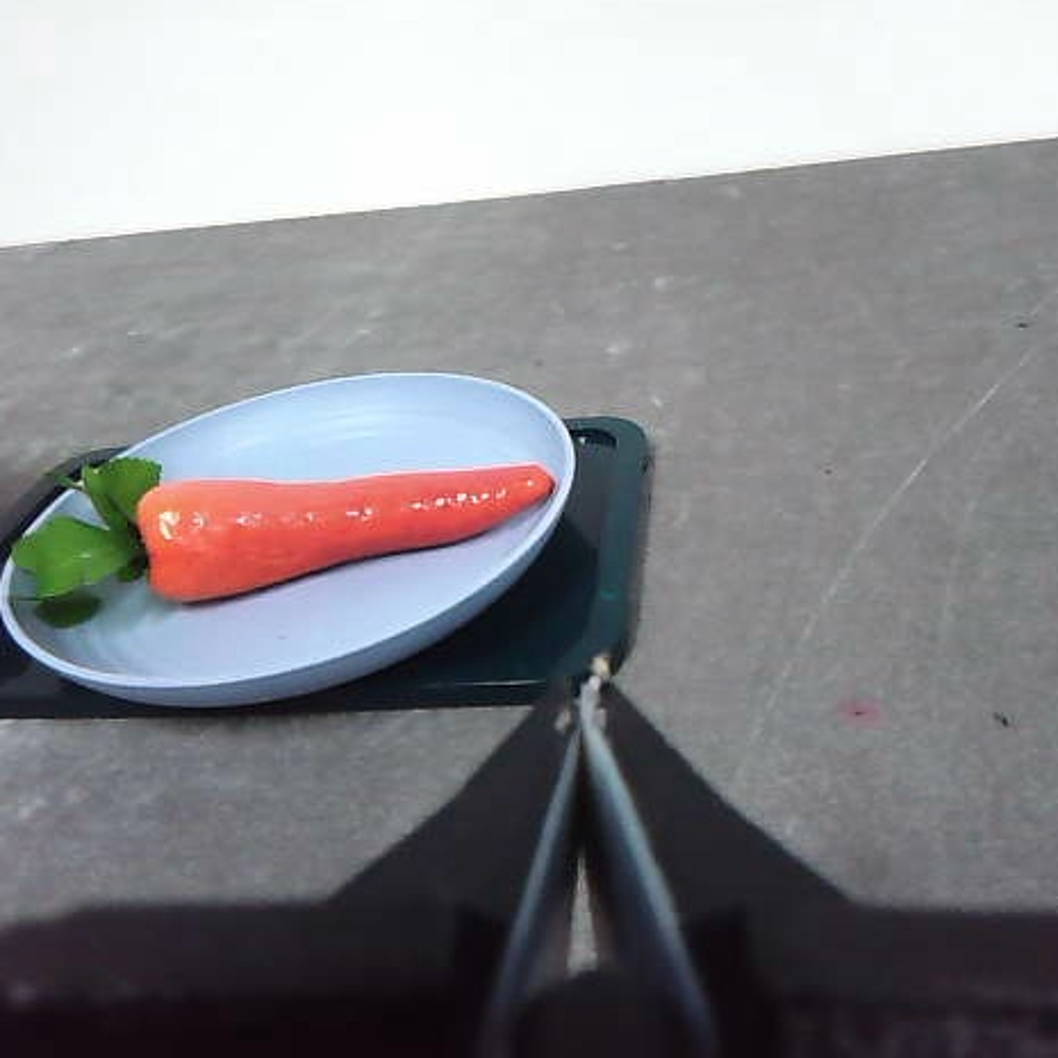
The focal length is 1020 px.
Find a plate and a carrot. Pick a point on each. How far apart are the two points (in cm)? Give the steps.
Plate: at (142, 635), depth ≈ 34.7 cm
Carrot: at (224, 535), depth ≈ 33.8 cm
Gap in the image plane ≈ 4.6 cm
Depth gap = 34.7 - 33.8 = 0.9 cm
Total distance = √(gap in the image plane² + depth gap²) = √(4.6² + 0.9²) = 4.7 cm
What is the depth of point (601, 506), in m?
0.381
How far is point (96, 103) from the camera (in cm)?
75.2
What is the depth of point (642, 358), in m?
0.492
